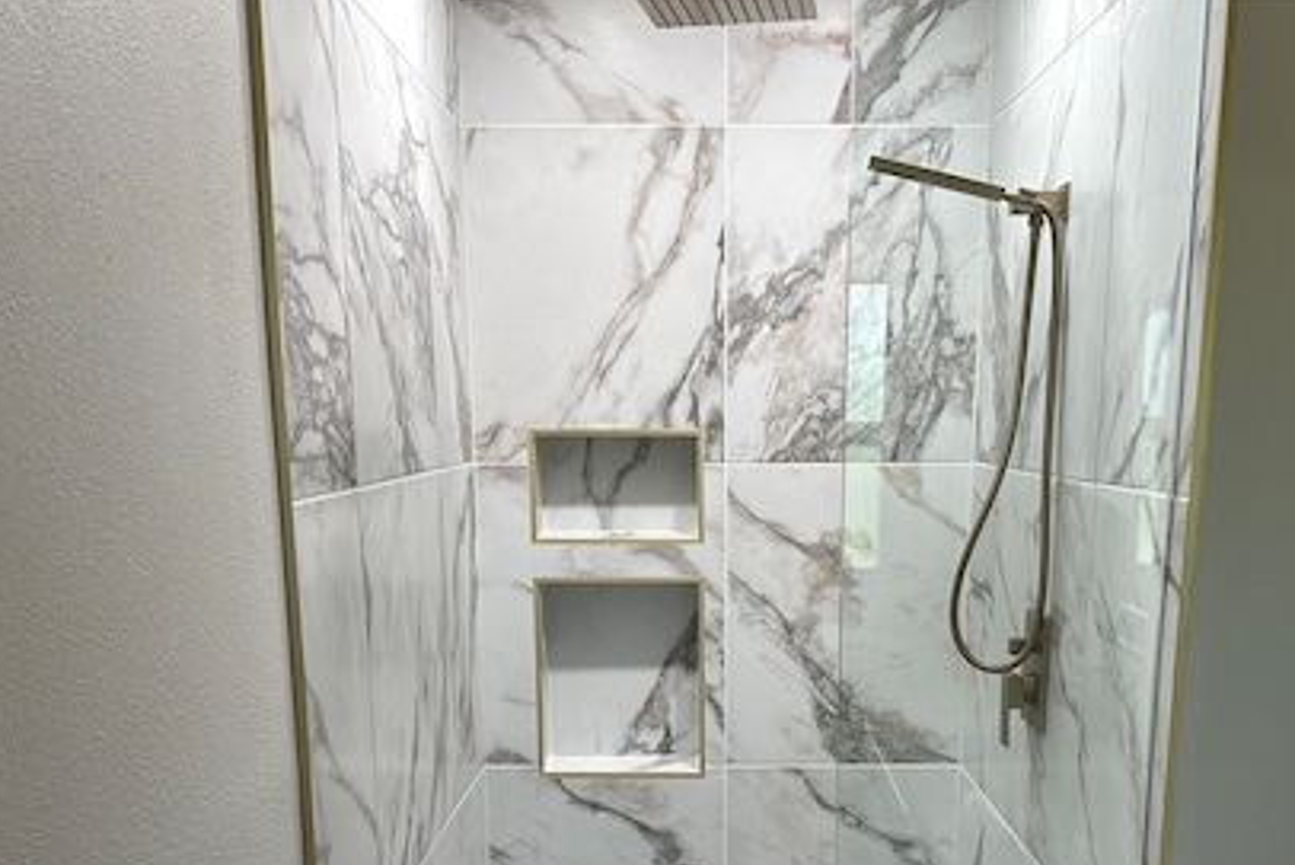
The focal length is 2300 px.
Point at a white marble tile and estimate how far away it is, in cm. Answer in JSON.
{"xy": [1159, 761], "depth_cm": 269.9}
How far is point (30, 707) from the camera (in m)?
2.006
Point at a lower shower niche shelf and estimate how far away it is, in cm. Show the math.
Pixel: (620, 678)
Edges: (614, 579), (626, 774)
Apparent size = sqrt((626 - 614)^2 + (774 - 579)^2) = 195 px
Physical size: about 36.1 cm
Distance = focal length * physical size / apparent size = 2300 * 36.1 / 195 = 425.8 cm
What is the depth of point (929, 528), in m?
3.422
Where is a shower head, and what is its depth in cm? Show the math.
Pixel: (980, 186)
Edges: (872, 164), (1066, 209)
Apparent size = sqrt((1066 - 872)^2 + (209 - 164)^2) = 199 px
Physical size: about 27.1 cm
Distance = focal length * physical size / apparent size = 2300 * 27.1 / 199 = 313.2 cm
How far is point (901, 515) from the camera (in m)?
3.503
